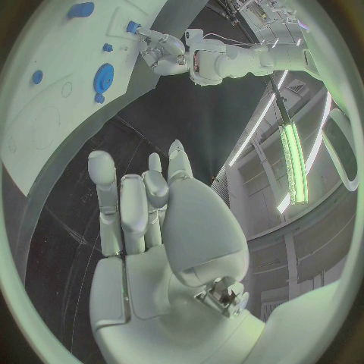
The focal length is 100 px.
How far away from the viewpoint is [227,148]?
111.0 cm

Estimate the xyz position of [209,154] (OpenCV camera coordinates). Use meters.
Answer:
(0.350, -0.242, 1.107)

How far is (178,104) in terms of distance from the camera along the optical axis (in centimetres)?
81.1

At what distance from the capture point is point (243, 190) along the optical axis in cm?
240.5

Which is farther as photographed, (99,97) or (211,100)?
(211,100)

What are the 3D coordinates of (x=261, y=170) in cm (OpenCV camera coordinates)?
(229.4, -22.7, 230.1)

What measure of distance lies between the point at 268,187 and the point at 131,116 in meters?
3.022

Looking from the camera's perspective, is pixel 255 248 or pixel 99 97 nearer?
pixel 99 97

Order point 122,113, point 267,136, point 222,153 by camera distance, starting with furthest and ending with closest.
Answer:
point 267,136 > point 222,153 > point 122,113

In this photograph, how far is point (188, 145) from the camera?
101.8cm

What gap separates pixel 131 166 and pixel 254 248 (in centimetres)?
222.3

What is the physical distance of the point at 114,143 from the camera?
740mm

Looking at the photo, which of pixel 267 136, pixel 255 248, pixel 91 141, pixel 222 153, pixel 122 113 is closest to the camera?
pixel 91 141

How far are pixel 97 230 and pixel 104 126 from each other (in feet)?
2.192

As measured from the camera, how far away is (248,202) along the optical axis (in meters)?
2.330

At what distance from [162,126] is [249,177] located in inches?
109.34

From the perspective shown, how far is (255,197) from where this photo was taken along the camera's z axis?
2237mm

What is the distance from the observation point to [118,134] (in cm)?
77.5

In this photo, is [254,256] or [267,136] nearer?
[254,256]

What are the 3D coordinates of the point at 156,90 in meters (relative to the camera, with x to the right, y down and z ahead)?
(-0.185, -0.612, 0.725)

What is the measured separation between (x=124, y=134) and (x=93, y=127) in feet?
2.214

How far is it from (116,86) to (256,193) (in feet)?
10.037

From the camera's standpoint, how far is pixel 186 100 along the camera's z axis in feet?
2.634
